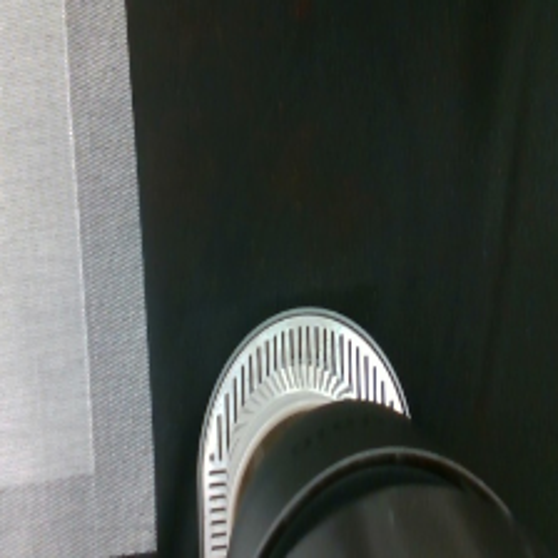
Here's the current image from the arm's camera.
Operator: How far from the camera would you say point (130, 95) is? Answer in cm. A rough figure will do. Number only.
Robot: 43
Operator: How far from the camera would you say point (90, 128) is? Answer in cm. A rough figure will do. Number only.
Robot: 43
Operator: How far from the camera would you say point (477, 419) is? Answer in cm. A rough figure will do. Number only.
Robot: 45
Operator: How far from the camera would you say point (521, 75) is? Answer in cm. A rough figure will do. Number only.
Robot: 45
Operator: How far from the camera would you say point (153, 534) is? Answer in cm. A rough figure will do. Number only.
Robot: 44
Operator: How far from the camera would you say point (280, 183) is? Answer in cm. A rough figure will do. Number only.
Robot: 44
